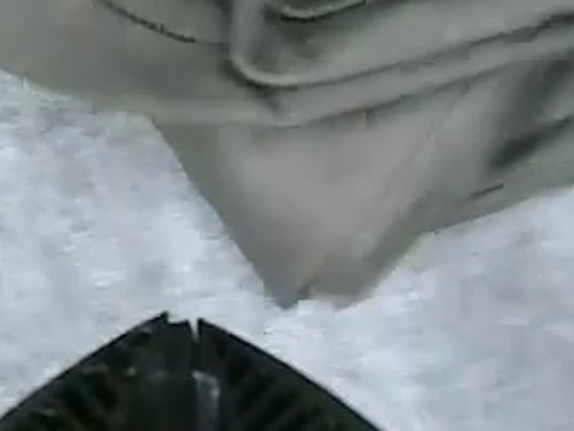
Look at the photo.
In three-dimensional space, how far apart are point (572, 354) and point (127, 170)?
~10.1 centimeters
From this vantage point, how far off is point (555, 264)?
~19.7 centimeters
the depth at point (435, 277)?
~19.9 centimeters
Find the distance between point (9, 331) and the camera.
~21.3 centimeters
